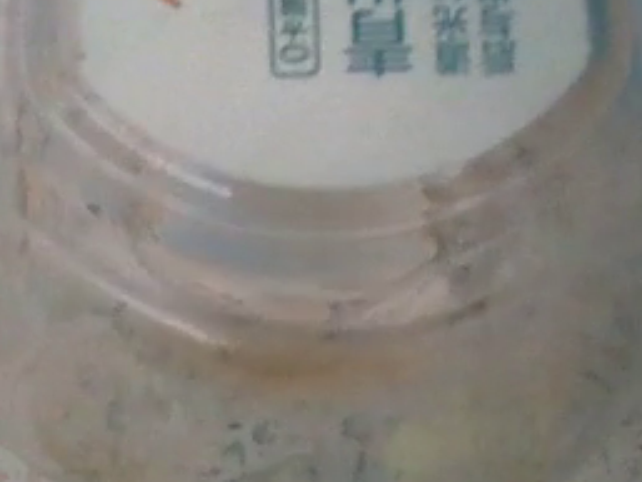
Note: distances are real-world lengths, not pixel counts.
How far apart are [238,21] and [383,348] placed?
0.022 meters

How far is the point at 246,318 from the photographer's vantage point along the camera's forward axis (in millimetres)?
62

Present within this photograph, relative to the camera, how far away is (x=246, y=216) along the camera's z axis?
2.37 inches

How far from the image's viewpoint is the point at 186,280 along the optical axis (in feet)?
0.203

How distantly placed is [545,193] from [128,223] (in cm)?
2.6

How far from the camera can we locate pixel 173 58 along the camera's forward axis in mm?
61

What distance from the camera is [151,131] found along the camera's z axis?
0.198 ft

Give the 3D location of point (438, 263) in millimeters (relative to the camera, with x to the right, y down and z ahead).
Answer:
(7, 1, 61)

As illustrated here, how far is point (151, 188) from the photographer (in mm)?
61

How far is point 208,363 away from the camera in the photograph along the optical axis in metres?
0.063

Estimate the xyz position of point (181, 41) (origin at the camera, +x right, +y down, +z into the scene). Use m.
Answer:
(-0.009, -0.012, 0.061)

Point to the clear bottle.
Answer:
[303,305]

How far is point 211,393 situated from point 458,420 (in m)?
0.016

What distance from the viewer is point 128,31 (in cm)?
6.1
